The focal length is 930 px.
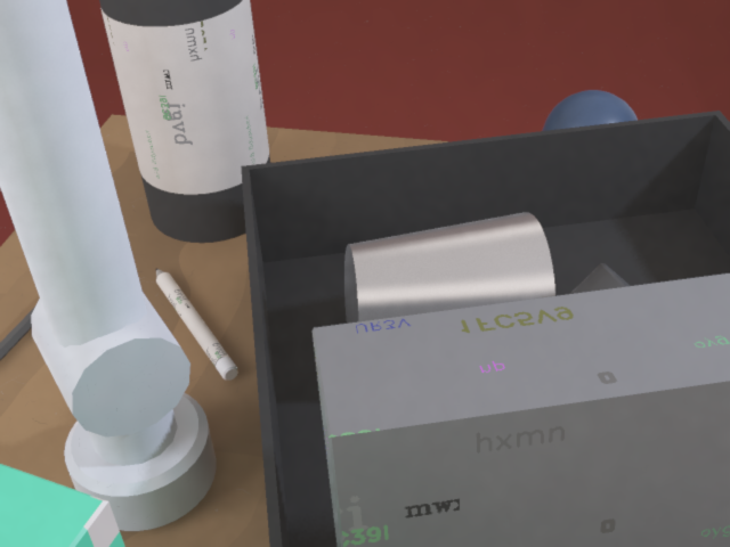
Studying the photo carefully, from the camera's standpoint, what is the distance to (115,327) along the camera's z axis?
384mm

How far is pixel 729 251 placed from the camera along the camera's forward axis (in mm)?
581

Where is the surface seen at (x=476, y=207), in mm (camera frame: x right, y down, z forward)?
(71, -42, 595)

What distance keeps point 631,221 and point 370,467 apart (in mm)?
384

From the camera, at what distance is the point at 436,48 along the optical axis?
2498 millimetres

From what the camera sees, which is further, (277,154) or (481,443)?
(277,154)

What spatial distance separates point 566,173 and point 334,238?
0.153 metres

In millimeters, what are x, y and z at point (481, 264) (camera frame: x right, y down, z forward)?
(58, -4, 462)

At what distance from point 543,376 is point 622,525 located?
0.205 feet

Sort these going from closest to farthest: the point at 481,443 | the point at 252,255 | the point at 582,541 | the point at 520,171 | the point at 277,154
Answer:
the point at 481,443
the point at 582,541
the point at 252,255
the point at 520,171
the point at 277,154

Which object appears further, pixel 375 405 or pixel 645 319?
pixel 645 319

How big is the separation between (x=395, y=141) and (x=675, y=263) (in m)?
0.235

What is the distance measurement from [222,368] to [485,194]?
200 millimetres

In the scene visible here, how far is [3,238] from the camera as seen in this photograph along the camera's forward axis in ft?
6.302

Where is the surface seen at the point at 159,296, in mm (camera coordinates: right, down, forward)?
(-129, 15, 582)

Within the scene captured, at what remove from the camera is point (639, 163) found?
23.30 inches

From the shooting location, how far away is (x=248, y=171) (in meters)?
0.551

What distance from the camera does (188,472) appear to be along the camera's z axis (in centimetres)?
43.8

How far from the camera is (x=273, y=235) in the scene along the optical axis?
1.922 feet

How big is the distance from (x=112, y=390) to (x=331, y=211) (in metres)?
0.227

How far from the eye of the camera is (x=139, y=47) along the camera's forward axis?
53.5cm

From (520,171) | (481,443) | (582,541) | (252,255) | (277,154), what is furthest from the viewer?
(277,154)
